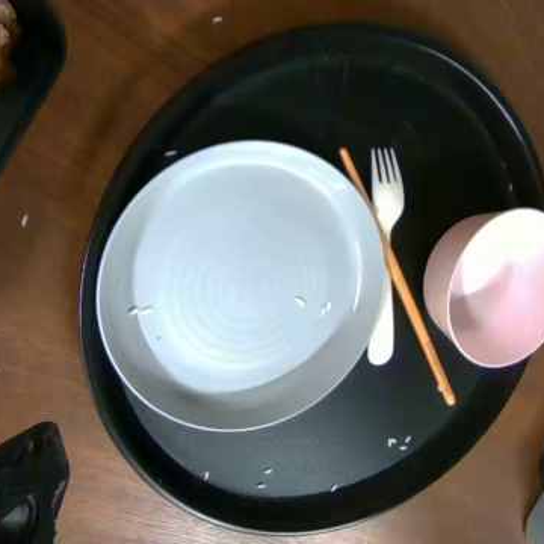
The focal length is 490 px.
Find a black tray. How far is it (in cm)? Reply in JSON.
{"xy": [352, 85], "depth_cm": 32.4}
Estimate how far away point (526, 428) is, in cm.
48.4
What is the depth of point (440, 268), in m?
0.360
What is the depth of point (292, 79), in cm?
30.7
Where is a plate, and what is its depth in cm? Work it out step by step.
Position in the image: (244, 272)
Edges: (135, 391), (346, 179)
Size in pixels = √((346 − 135)² + (391 − 179)²) = 299 px
True size ≈ 18.8 cm
Depth = focal length × true size / size in pixels = 490 × 18.8 / 299 = 30.8 cm
